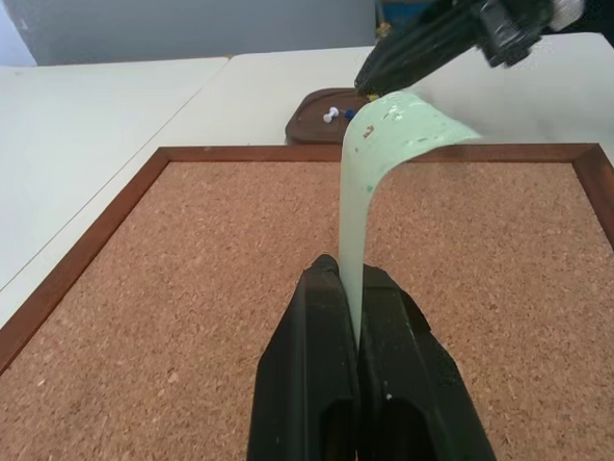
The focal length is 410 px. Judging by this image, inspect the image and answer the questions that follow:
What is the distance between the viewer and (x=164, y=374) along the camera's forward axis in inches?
6.42

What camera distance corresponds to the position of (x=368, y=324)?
0.217 feet

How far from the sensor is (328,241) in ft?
0.69

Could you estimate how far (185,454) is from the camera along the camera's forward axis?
0.14 meters

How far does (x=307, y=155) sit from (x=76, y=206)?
169 millimetres

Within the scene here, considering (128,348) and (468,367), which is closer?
(468,367)

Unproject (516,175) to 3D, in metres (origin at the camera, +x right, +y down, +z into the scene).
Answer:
(0.120, -0.031, 0.234)

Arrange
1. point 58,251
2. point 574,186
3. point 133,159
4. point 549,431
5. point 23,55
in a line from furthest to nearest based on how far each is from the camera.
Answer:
point 23,55 → point 133,159 → point 58,251 → point 574,186 → point 549,431

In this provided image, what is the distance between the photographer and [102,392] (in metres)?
0.16

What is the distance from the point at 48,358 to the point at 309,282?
160 mm

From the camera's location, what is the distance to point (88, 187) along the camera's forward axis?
309 millimetres

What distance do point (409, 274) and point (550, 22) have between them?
0.480 feet

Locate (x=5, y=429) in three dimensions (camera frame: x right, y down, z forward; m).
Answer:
(-0.116, 0.076, 0.153)

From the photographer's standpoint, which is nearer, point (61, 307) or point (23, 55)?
point (61, 307)

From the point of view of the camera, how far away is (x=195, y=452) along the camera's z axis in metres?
0.14

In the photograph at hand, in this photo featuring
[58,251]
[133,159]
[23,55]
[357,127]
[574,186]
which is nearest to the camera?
[357,127]

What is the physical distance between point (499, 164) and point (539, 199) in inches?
1.43

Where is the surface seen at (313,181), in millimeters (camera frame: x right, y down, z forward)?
(4, -30, 254)

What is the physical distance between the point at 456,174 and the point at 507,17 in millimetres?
83

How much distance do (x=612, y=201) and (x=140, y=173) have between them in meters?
0.28

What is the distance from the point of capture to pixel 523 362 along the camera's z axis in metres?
0.15

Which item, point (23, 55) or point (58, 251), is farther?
point (23, 55)

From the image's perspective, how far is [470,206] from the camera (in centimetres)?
21.8
